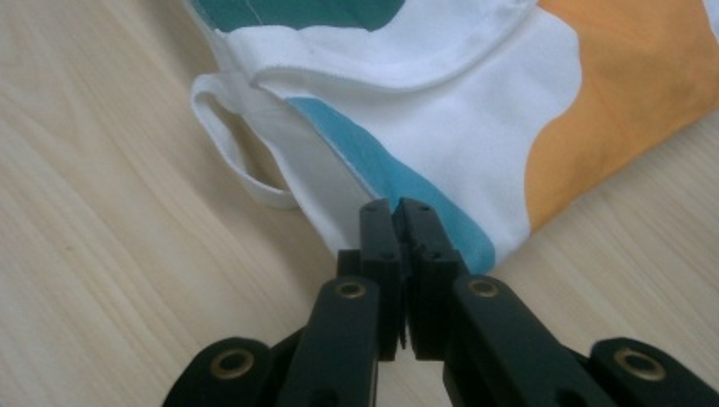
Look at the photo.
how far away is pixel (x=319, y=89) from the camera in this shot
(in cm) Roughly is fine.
15 centimetres
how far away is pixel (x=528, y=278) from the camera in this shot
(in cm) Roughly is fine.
18 centimetres
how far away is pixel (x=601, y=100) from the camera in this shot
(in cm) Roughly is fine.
20 centimetres
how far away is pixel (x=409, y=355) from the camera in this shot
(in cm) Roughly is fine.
15 centimetres
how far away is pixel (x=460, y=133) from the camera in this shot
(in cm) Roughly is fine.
17 centimetres
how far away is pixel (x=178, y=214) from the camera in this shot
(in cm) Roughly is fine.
15 centimetres
